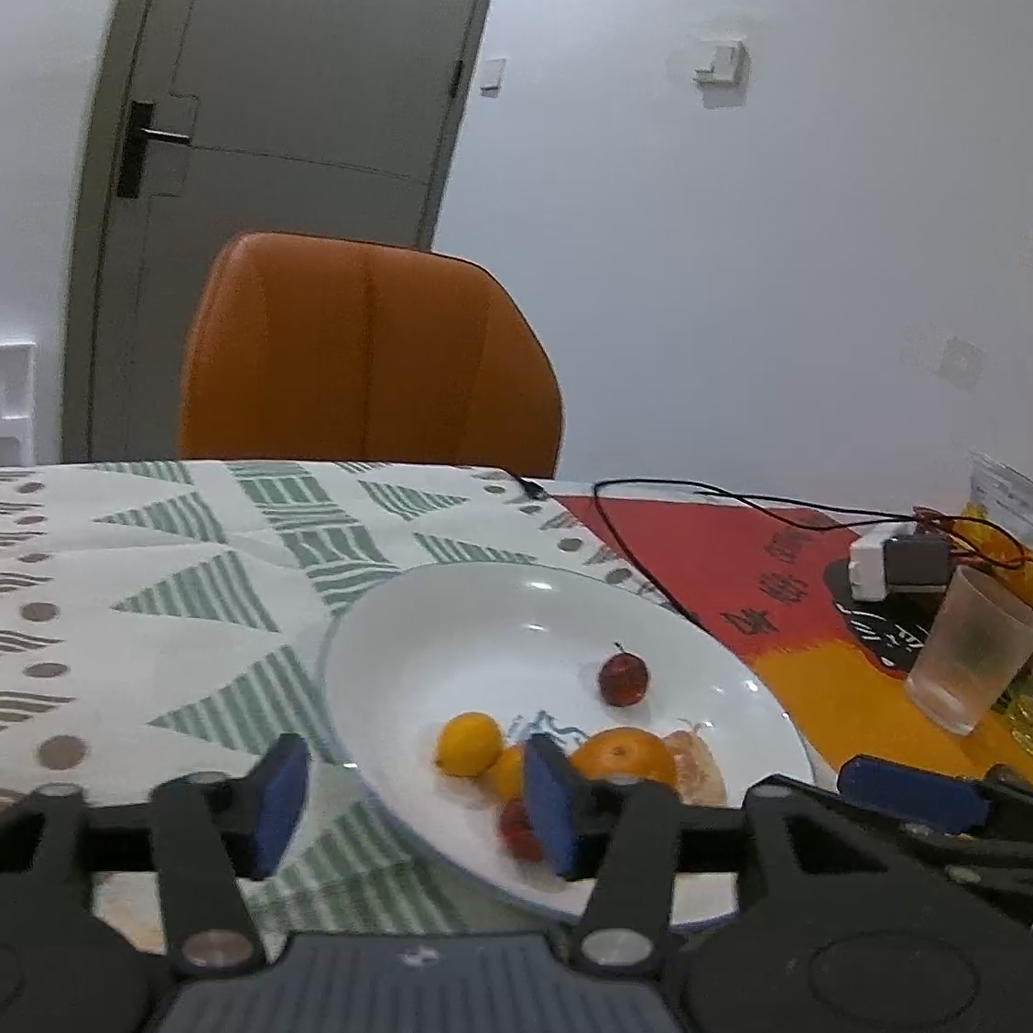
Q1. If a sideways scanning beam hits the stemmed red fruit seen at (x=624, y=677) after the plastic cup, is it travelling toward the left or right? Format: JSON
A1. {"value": "left"}

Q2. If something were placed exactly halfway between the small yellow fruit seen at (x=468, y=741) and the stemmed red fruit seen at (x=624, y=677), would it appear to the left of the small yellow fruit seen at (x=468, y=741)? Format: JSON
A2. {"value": "no"}

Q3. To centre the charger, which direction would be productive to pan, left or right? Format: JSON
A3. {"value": "right"}

